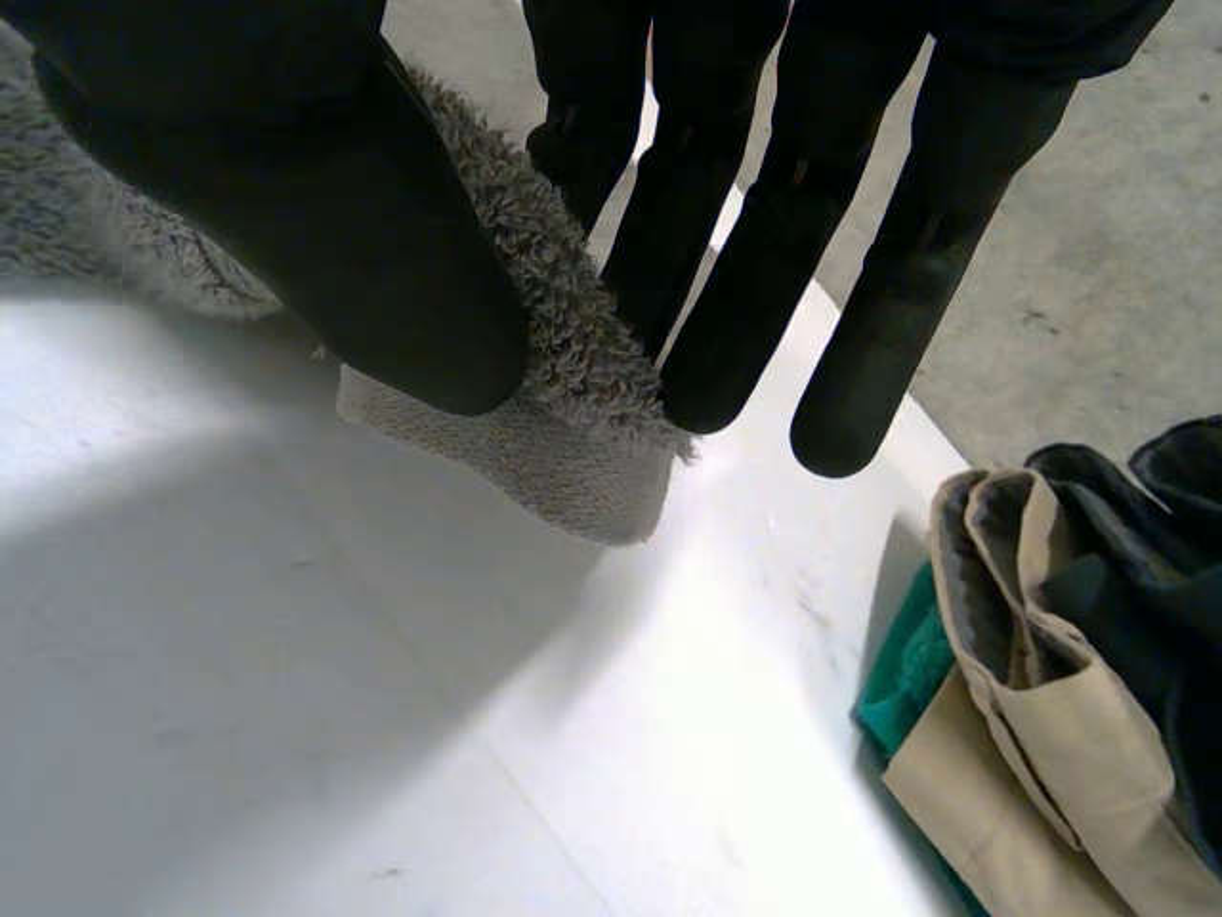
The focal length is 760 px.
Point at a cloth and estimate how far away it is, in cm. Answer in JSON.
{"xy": [1079, 744], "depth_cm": 18.9}
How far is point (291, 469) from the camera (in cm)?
17.1
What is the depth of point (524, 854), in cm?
15.5
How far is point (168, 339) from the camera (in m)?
0.170
